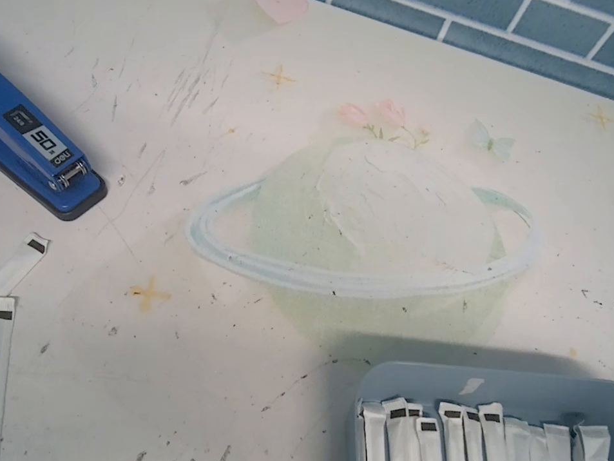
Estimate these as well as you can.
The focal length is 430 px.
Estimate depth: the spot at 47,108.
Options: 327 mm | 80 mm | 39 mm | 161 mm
327 mm
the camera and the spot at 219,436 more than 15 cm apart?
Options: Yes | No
Yes
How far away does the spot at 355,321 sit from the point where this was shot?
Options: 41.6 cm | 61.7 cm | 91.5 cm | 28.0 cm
28.0 cm
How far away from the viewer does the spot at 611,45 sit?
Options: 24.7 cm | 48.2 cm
48.2 cm
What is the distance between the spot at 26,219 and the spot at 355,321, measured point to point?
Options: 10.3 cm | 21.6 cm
21.6 cm
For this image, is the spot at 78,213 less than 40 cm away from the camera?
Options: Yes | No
Yes
